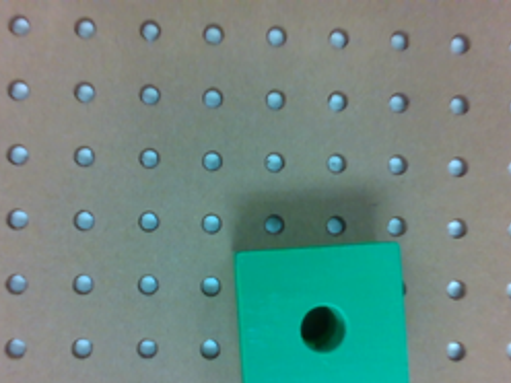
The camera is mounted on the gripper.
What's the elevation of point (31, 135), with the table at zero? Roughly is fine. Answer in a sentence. Its height is 0 inches.
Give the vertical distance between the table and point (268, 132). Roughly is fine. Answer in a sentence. Its height is 0 inches.
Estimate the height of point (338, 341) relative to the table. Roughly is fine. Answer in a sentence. Its height is 1 inch.
